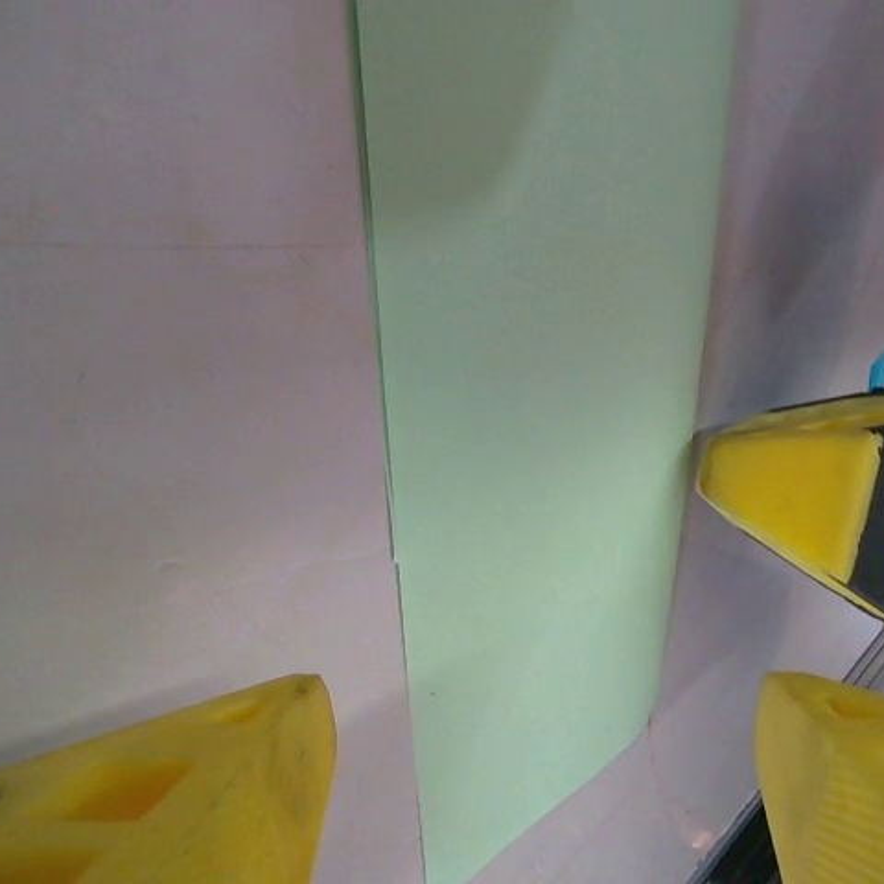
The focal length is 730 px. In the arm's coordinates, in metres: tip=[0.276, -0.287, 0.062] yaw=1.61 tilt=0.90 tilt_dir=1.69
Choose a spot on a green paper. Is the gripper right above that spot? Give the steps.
Green paper: pixel (544, 133)
Where the gripper would land: (329, 590)
Gap right in the picture: about 0.055 m
Gap up in the picture: about 0.070 m
Picture right, in the arm's axes = (cos(yaw), sin(yaw)) = (cos(1.61), sin(1.61)) = (-0.039, 0.999)
Picture up, in the arm's axes = (-sin(yaw), cos(yaw)) = (-0.999, -0.039)
Move = gap right * picture right + gap up * picture up = 0.055 * (-0.039, 0.999) + 0.070 * (-0.999, -0.039) = (-0.072, 0.052) m
Goal = tip + move = (0.276, -0.287) + (-0.072, 0.052) = (0.204, -0.235) m
Distance to move = sqrt((-0.072)^2 + 0.052^2) = 0.089 m
Lined up (within 0.02 m)? 0.089 >= 0.02, so no
